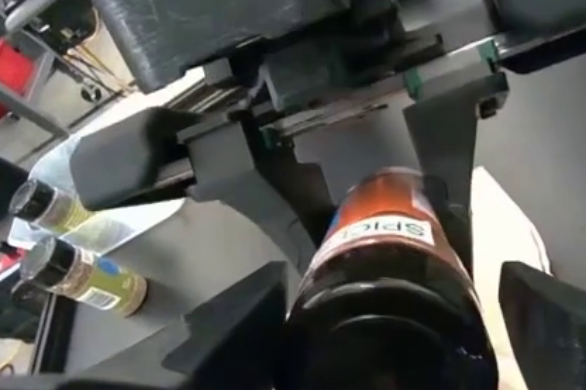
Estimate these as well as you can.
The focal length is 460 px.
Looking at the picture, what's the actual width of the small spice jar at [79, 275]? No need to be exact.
0.05 meters
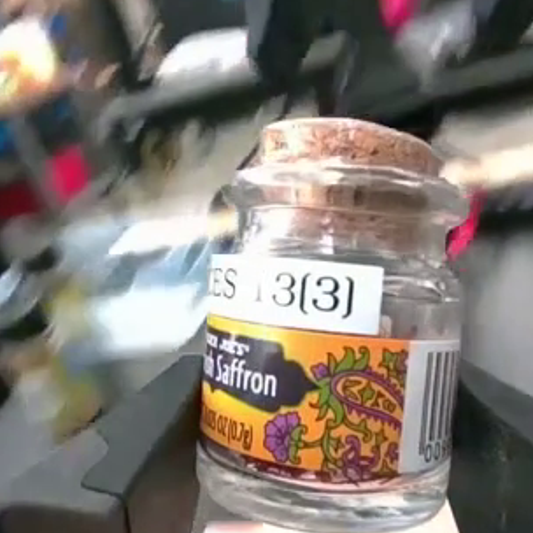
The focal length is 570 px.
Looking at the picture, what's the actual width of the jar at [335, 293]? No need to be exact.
0.04 meters
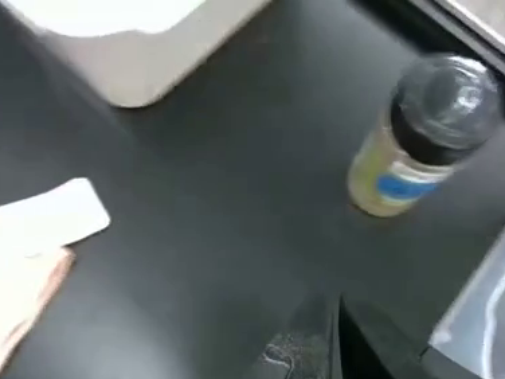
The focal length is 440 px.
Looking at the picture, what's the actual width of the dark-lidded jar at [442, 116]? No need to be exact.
0.04 meters
